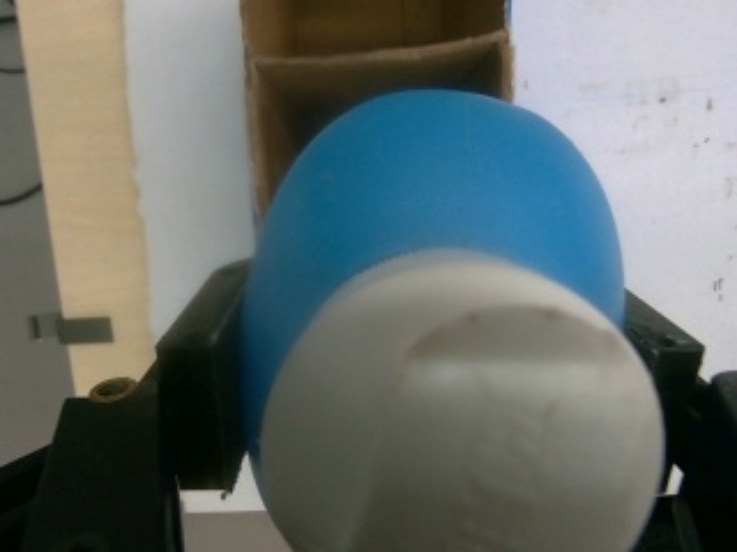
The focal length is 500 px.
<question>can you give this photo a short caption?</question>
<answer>gripper holding a blue and white bottle</answer>
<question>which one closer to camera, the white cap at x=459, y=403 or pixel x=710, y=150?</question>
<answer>the white cap at x=459, y=403</answer>
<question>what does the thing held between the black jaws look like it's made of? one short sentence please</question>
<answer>it looks like it's made of plastic.</answer>
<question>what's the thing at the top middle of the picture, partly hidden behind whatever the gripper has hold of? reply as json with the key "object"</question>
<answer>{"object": "open cardboard box"}</answer>
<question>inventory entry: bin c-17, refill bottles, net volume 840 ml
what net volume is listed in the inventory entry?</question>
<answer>840 ml</answer>
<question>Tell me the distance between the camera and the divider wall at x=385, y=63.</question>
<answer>7.4 in</answer>
